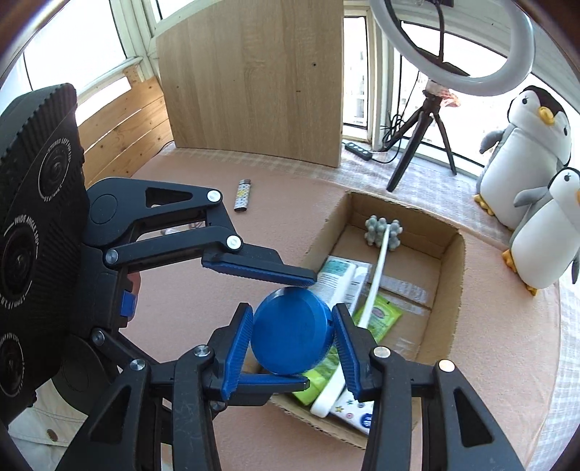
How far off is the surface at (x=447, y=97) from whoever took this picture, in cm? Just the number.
20.4
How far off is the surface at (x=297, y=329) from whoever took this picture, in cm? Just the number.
10.8
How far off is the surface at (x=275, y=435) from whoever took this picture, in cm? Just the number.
17.0
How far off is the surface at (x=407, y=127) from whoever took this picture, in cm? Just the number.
31.7
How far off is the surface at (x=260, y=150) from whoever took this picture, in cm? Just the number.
45.6
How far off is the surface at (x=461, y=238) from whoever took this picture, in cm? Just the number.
20.4
